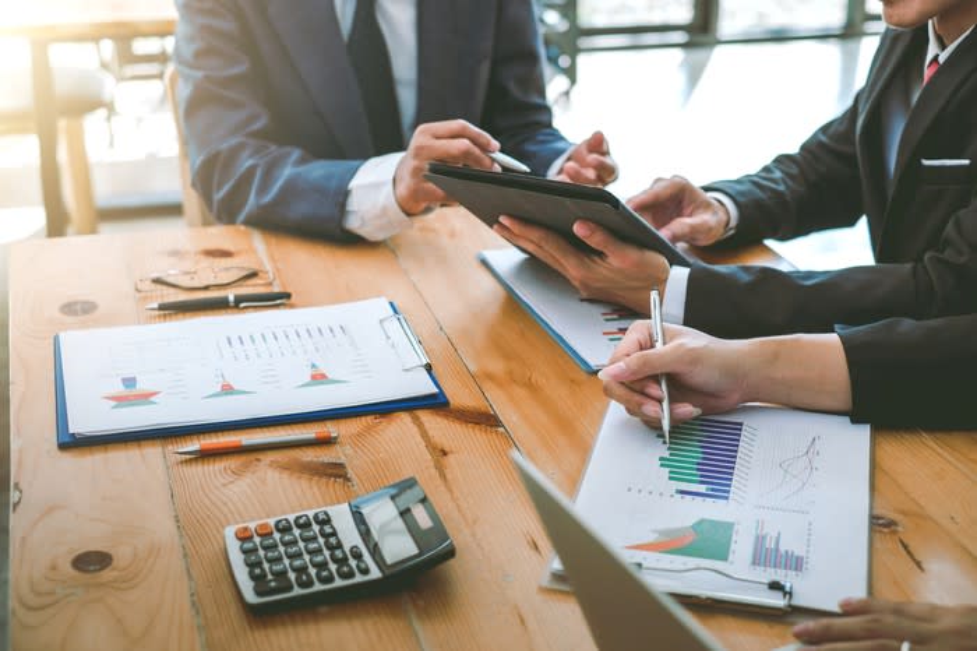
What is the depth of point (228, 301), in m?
1.29
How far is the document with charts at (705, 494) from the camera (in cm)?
86.0
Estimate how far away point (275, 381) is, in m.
1.02
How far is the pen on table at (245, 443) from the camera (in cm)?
96.3
